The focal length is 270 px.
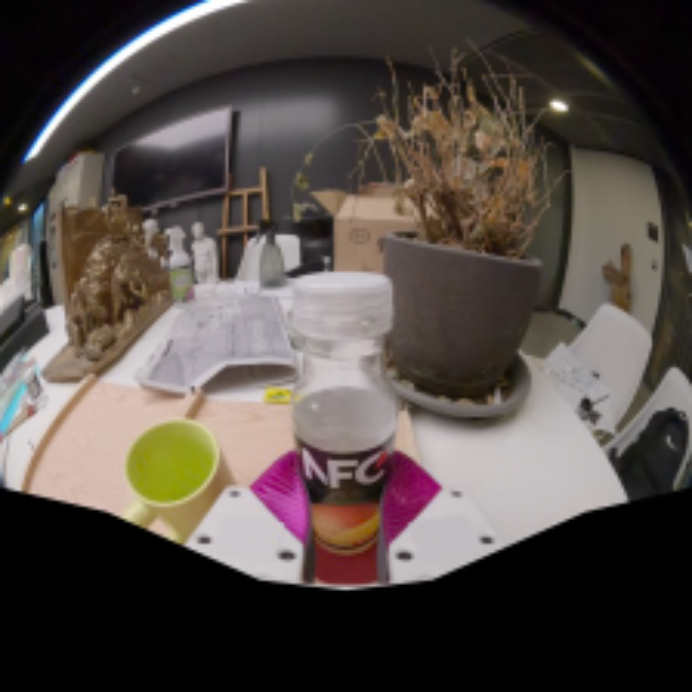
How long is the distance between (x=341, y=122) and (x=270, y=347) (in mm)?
2296

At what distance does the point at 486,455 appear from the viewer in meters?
0.261

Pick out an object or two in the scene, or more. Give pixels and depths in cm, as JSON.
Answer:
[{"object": "green cup", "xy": [174, 468], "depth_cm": 17.3}, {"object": "paper sheets", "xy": [211, 341], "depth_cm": 47.1}, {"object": "bottle", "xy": [344, 427], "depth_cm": 9.6}]

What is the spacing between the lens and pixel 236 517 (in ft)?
0.245

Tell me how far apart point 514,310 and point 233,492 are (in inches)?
11.77

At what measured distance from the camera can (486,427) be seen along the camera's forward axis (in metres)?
0.301

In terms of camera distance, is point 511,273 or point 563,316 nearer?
point 511,273

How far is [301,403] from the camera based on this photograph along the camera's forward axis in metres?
0.100

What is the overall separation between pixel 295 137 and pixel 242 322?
6.942 ft

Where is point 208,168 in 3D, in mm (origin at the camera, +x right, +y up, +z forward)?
(-1206, 1526, 1717)

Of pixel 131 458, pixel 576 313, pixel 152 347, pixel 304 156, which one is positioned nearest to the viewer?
pixel 131 458

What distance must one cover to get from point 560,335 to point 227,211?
11.914 ft

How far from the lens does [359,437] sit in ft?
0.318

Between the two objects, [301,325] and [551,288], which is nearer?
[301,325]

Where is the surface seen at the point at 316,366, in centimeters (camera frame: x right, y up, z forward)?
(-1.1, -0.8, 9.5)

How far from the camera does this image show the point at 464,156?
31.0 centimetres

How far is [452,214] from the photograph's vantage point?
0.948 ft

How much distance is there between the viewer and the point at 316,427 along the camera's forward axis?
9.8 cm
